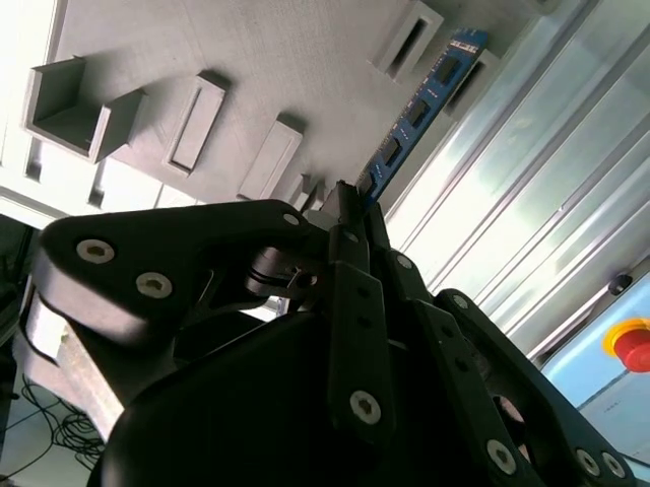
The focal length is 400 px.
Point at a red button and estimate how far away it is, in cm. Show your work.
Pixel: (633, 344)
Endpoints: (631, 331), (631, 370)
Apparent size = 370 − 331 = 39 px
Actual size ≈ 2.6 cm
Depth = focal length × actual size ÷ apparent size = 400 × 2.6 ÷ 39 = 26.7 cm
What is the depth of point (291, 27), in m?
0.206
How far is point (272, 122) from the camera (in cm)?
23.1
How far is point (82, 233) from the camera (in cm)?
7.7
